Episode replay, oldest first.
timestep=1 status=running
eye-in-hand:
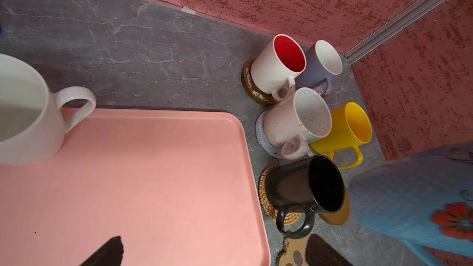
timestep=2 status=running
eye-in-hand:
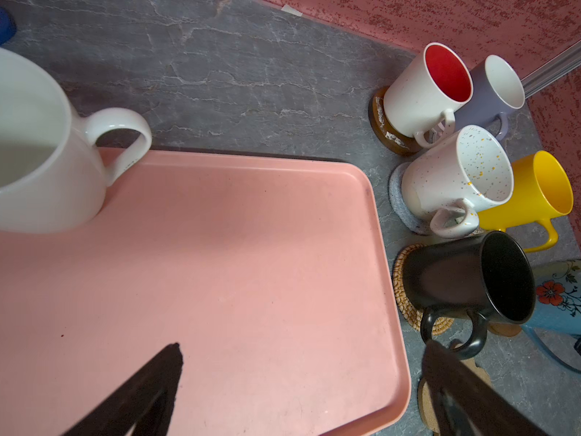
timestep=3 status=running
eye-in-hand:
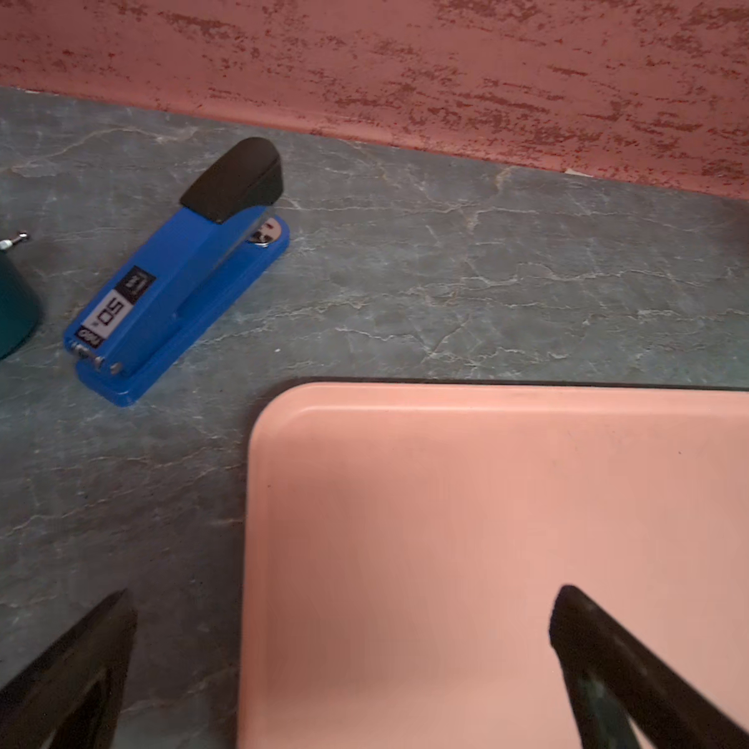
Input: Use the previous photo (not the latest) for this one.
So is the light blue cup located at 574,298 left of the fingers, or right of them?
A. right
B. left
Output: A
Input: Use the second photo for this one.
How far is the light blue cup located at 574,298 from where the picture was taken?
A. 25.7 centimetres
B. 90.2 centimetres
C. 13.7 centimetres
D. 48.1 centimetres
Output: A
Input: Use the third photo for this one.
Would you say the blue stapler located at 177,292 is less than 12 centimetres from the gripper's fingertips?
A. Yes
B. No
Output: B
